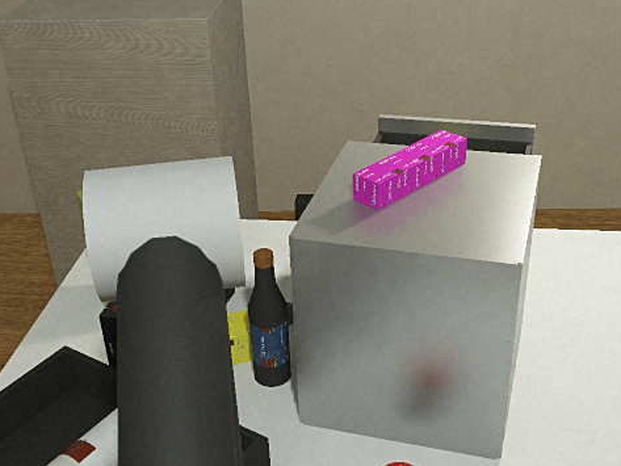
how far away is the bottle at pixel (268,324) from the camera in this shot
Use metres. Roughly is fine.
It's about 1.3m away.
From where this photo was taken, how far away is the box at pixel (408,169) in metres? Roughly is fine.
Roughly 1.2m.
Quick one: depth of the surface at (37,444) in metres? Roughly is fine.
Looks like 1.3m.
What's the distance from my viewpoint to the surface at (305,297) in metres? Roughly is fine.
1.2m or so.
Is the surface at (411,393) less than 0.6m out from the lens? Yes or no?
no
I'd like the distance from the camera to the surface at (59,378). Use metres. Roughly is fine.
Roughly 1.3m from the viewpoint.
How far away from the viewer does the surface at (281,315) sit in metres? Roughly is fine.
1.3m from the camera.
